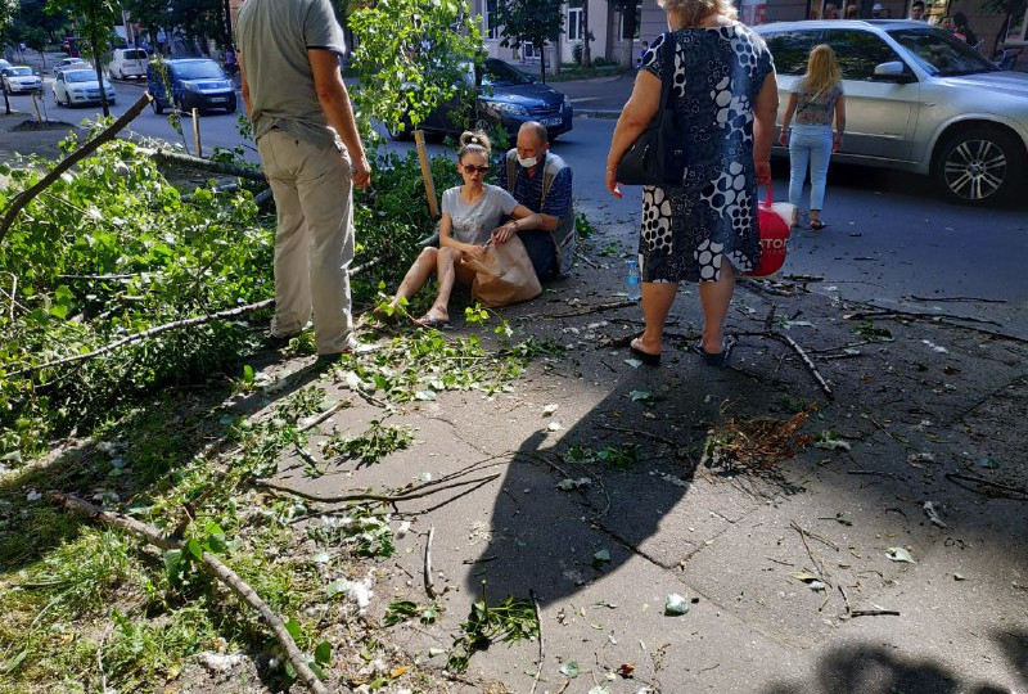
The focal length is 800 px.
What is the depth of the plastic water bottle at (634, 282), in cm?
611.3
